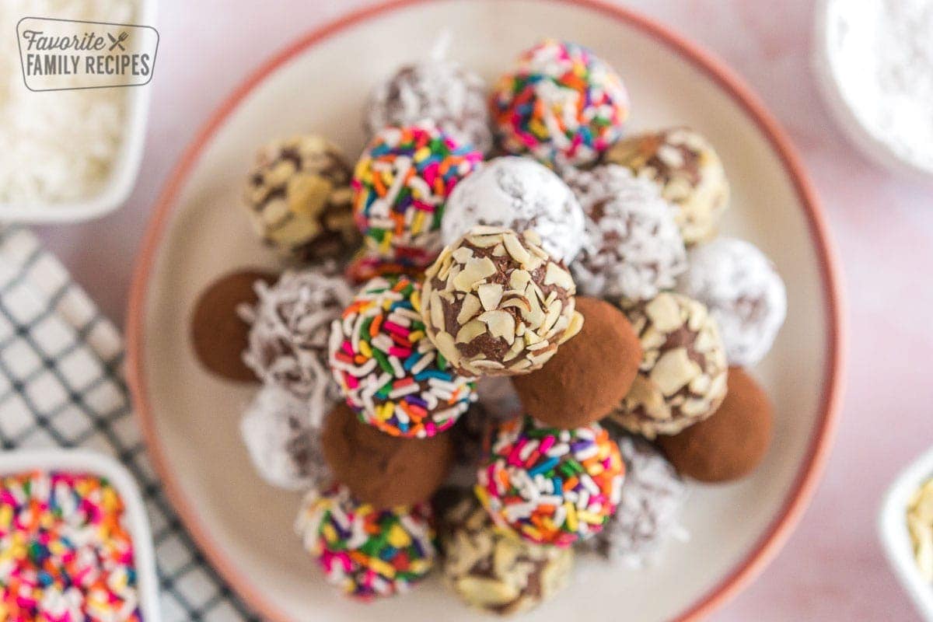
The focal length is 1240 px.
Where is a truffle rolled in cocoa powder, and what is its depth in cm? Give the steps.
Location: (383, 461)
Edge pixels: (321, 440), (443, 480)
Size in pixels = sqrt((443 - 321)^2 + (480 - 440)^2) = 128 px
True size ≈ 2.9 cm
Depth = focal length * true size / size in pixels = 1240 * 2.9 / 128 = 28.1 cm
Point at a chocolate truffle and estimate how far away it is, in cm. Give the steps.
Location: (395, 364)
Edge pixels: (358, 293), (432, 435)
Size in pixels = sqrt((432 - 358)^2 + (435 - 293)^2) = 160 px
True size ≈ 3.3 cm
Depth = focal length * true size / size in pixels = 1240 * 3.3 / 160 = 25.6 cm
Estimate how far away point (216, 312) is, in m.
0.301
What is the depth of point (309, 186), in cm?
29.4
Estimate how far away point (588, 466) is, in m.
0.271
